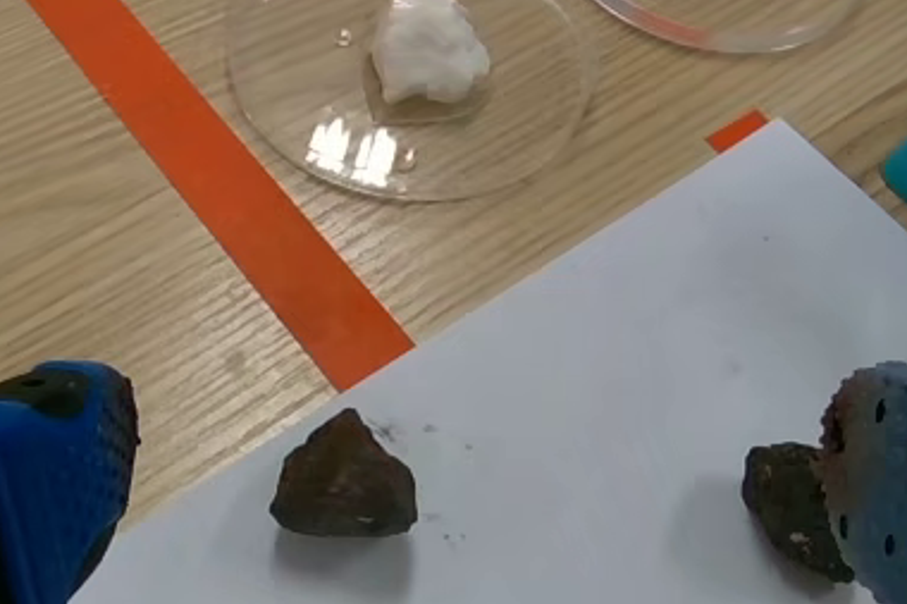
**depth of the dark rock located at x=344, y=485
A. 0.16 metres
B. 0.10 metres
C. 0.26 metres
D. 0.06 metres**
A

**How wide is the dark rock located at x=344, y=485, so I know how far to open the claw?
A. 0.07 metres
B. 0.02 metres
C. 0.04 metres
D. 0.12 metres**
B

